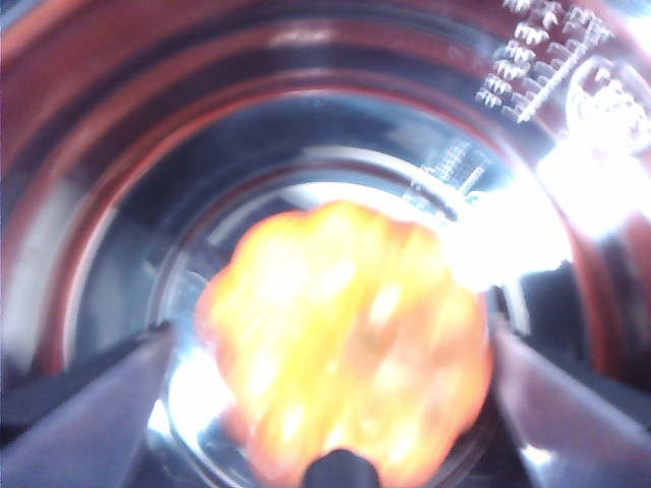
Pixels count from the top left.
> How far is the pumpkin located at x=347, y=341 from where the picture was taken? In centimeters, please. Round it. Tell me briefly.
Roughly 10 centimeters from the viewpoint.
